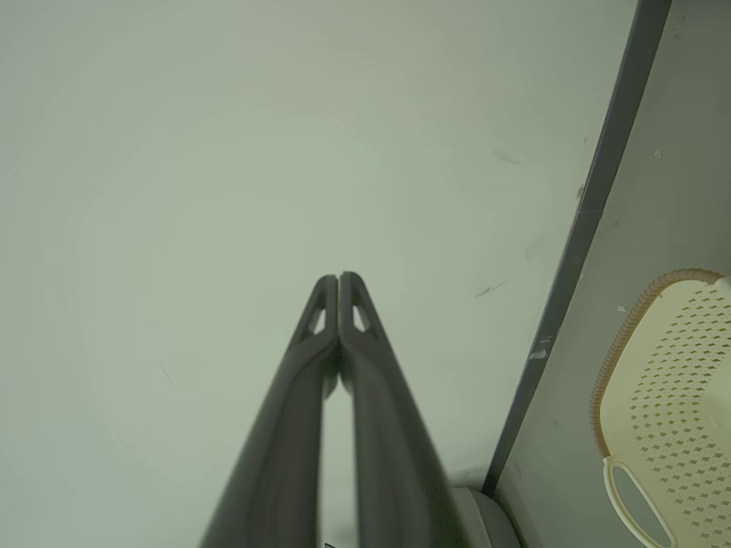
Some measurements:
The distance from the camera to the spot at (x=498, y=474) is 112.2 centimetres.
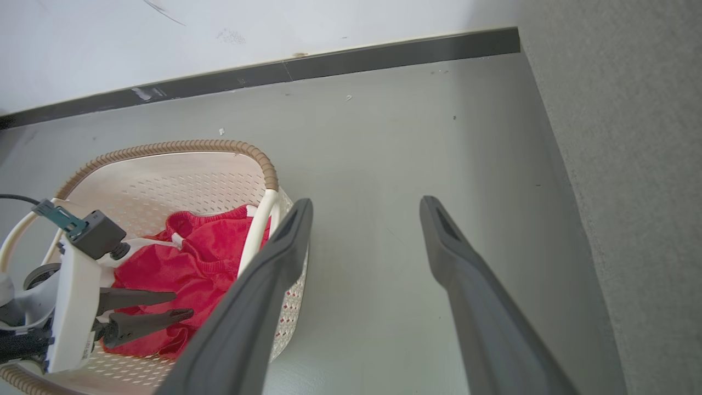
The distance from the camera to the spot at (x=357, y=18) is 38.6 centimetres.
